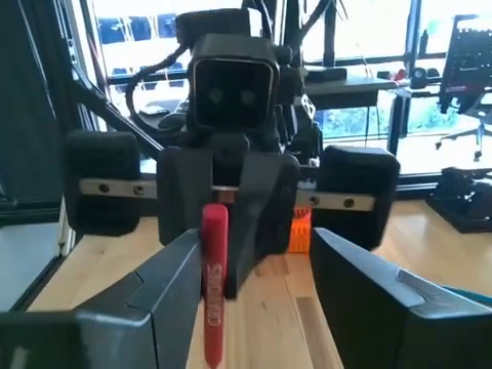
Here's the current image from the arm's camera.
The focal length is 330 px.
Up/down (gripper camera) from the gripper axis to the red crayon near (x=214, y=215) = up
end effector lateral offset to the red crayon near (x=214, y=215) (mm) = left: 15
